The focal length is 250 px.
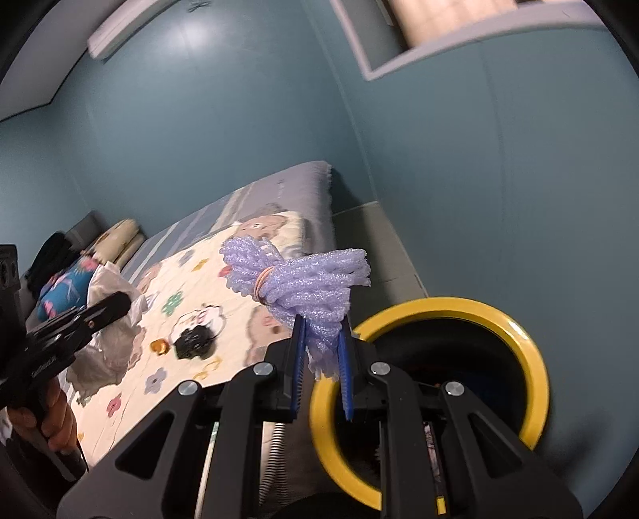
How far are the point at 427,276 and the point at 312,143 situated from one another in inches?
47.40

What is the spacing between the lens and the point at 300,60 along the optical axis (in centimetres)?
122.6

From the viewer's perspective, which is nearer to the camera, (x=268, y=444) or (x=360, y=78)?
(x=268, y=444)

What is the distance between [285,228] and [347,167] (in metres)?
1.161

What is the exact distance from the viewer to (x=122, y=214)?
70.60 inches

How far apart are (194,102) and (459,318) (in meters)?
1.952

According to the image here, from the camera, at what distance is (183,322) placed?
53.6cm

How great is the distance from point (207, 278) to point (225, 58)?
1573 mm

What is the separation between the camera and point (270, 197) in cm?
117.3

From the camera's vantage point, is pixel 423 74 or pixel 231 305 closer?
pixel 423 74

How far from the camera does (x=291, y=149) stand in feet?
5.262

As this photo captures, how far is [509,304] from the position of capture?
310 millimetres

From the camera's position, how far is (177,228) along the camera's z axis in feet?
5.351

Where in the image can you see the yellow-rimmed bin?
(535, 359)

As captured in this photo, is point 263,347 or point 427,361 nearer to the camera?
point 427,361

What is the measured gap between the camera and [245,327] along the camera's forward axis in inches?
17.09

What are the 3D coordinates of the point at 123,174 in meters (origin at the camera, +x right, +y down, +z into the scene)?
(-1.778, -0.762, 1.574)

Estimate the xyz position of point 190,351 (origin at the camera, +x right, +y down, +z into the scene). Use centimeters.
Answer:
(-27.1, 19.2, 43.0)
